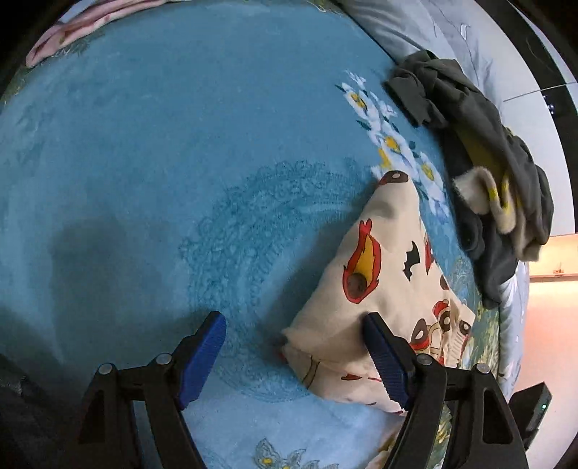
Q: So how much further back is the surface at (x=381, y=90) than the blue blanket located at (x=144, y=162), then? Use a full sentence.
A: The additional distance from the camera to the surface at (x=381, y=90), beyond the blue blanket located at (x=144, y=162), is 4.8 in.
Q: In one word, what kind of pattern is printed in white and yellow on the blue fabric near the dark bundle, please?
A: Floral
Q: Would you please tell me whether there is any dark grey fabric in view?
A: Yes, there is.
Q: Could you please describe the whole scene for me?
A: A robot's black gripper with blue-tipped fingers is reaching over a bed or similar soft surface covered in blue fabric. A crumpled cream cloth with a colourful print lies near the fingers. More fabric, including a dark grey bundle, lies around the edges of the view.
